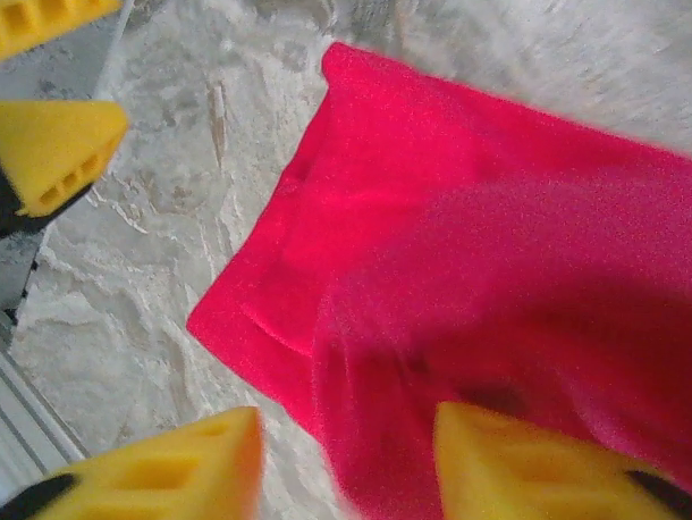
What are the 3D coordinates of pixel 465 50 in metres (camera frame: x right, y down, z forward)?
(0.056, -0.097, 0.204)

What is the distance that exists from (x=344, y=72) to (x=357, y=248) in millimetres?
85

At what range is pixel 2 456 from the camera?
36.8 centimetres

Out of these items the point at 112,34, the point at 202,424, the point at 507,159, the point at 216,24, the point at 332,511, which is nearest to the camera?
the point at 202,424

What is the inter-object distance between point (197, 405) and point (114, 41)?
0.26 meters

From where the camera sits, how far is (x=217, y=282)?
256 millimetres

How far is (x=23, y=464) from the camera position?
0.35m

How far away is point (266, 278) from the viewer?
24.2 cm

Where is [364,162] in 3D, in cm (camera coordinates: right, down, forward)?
(0.9, -4.7, 21.6)

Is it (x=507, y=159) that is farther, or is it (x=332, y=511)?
(x=332, y=511)

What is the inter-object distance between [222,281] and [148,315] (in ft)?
0.26

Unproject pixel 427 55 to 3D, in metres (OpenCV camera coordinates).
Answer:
(0.039, -0.099, 0.212)

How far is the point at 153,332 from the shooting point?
0.29 meters

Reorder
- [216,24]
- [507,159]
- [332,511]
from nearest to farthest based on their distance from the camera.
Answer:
[507,159] < [332,511] < [216,24]

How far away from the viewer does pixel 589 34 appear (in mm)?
182

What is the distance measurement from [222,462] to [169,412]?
25.0 centimetres

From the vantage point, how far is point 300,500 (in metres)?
0.24

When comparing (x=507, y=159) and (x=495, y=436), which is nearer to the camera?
(x=495, y=436)

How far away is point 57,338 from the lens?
34.2 cm

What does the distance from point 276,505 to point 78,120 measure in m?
0.23

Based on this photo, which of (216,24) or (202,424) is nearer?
(202,424)

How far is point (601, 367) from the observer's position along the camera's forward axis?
0.15 metres

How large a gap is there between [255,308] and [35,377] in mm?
243
